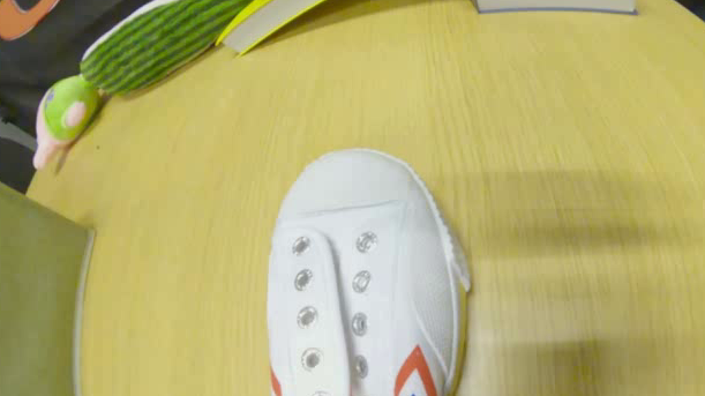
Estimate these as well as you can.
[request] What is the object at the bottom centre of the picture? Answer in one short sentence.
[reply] It is a white shoe without laces.
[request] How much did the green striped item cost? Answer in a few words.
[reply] Can't tell from the photo.
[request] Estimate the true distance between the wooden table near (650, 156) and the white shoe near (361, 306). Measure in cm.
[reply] 19.3cm.
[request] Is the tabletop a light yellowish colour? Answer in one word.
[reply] Yes
